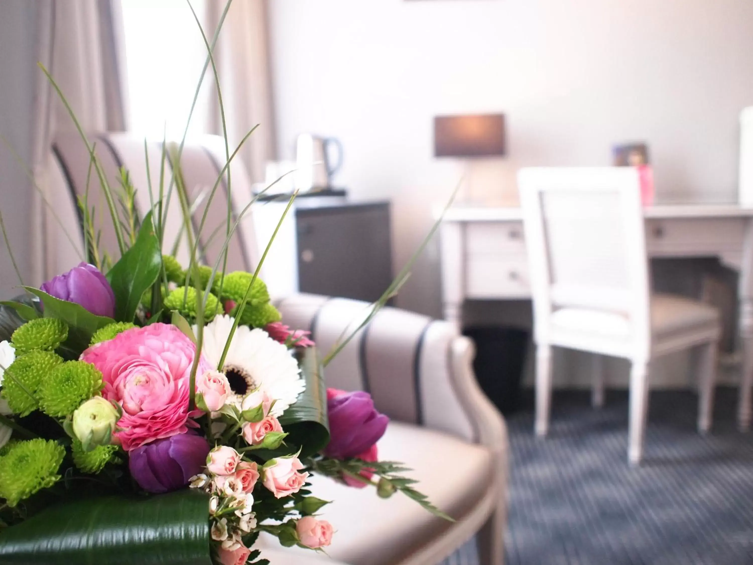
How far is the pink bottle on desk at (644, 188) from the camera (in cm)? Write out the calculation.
Edges: (643, 164), (650, 206)
Real span ≈ 13.9 cm
Span in pixels = √((650 - 643)² + (206 - 164)²) = 43 px
Focal length ≈ 640 px
Distance = focal length × real span / span in pixels = 640 × 13.9 / 43 = 206.9 cm
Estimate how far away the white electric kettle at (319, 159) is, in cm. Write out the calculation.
Edges: (310, 133), (310, 192)
Real span ≈ 19.7 cm
Span in pixels = 192 - 133 = 59 px
Distance = focal length × real span / span in pixels = 640 × 19.7 / 59 = 213.7 cm
